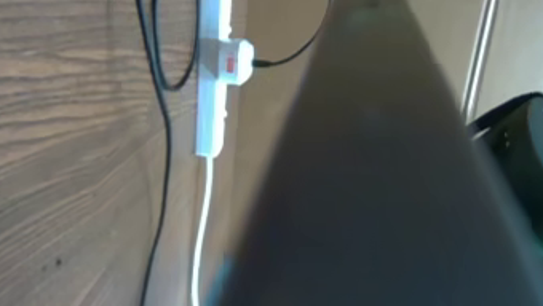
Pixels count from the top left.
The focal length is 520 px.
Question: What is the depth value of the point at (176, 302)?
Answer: Around 65.2 centimetres

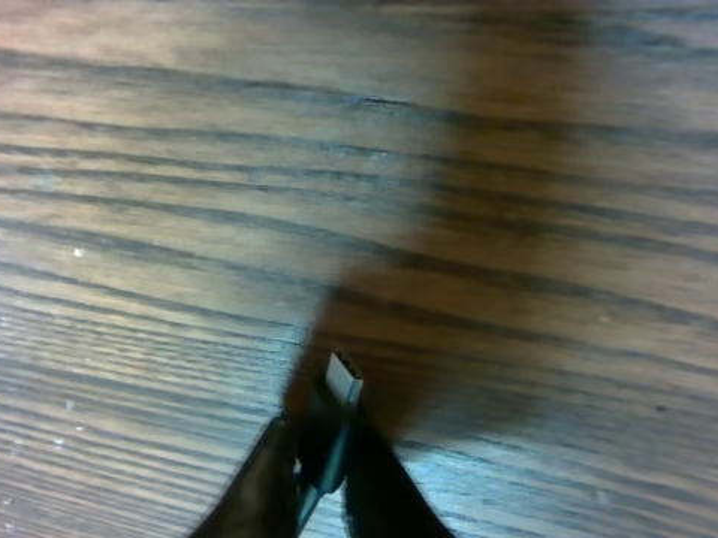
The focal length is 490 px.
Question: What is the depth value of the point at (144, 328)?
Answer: Around 9.6 centimetres

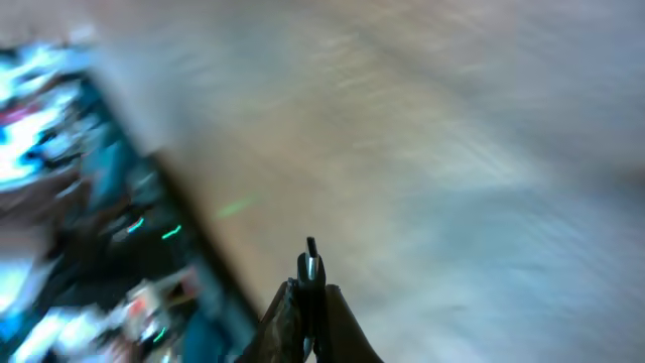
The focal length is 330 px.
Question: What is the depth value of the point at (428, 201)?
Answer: Around 13.8 centimetres

